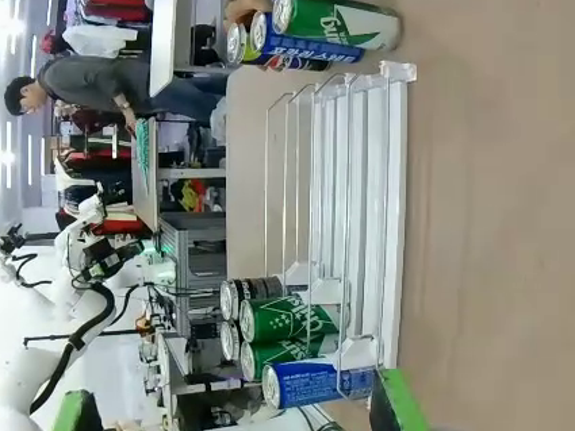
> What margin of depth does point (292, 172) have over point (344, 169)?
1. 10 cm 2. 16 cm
2.
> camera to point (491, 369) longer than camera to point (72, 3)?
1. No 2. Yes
1.
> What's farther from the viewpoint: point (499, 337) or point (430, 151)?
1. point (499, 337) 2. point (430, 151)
2.
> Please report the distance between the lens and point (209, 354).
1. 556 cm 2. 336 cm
2.
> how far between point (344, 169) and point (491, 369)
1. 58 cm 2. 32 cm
2.
